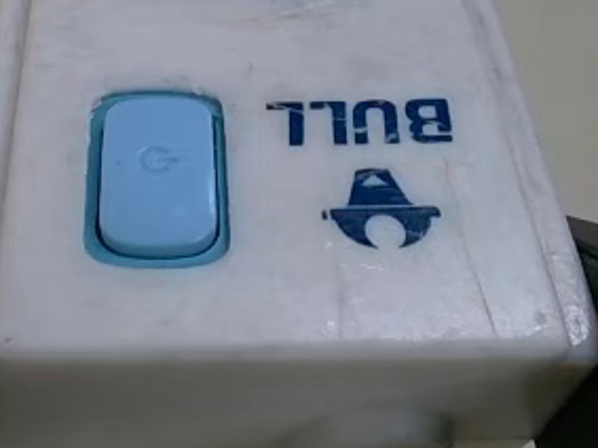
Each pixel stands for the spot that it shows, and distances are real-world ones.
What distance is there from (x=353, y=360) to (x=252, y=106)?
0.028m

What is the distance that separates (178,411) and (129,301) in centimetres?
1.2

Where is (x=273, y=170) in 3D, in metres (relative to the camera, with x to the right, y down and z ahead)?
(-0.003, -0.005, 0.080)

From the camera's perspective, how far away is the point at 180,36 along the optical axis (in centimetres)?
8.8

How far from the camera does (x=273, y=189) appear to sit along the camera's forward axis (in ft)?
0.259

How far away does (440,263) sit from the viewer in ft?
0.253

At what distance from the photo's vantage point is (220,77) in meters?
0.086

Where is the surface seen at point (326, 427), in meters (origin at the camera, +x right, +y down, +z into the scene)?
(0.002, 0.019, 0.080)

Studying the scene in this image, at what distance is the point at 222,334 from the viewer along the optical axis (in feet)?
0.232

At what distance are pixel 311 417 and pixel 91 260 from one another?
25mm

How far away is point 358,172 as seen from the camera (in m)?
0.081

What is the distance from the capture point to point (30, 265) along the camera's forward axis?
0.233 ft

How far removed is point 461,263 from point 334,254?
0.037 feet

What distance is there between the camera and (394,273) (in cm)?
7.6

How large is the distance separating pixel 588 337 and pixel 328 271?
0.023 meters

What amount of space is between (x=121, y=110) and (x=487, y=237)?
0.119ft

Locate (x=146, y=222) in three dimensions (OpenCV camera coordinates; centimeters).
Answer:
(-1.4, 0.0, 7.4)

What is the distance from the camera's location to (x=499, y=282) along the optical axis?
3.02 inches
